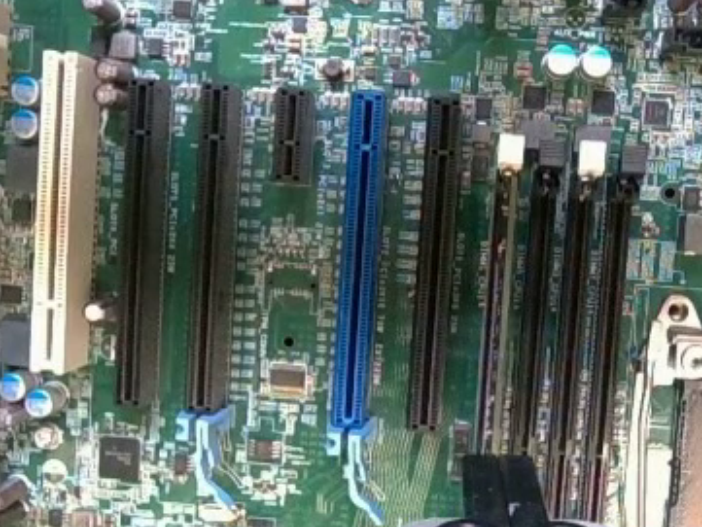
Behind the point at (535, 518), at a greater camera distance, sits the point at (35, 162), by ninety-eight millimetres.
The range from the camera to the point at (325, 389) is two hundred twenty millimetres.
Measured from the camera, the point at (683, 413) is two hundred three millimetres away.
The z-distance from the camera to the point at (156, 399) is two hundred twenty-seven millimetres.
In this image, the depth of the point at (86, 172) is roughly two hundred nineteen millimetres.
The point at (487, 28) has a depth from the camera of two hundred eight millimetres.
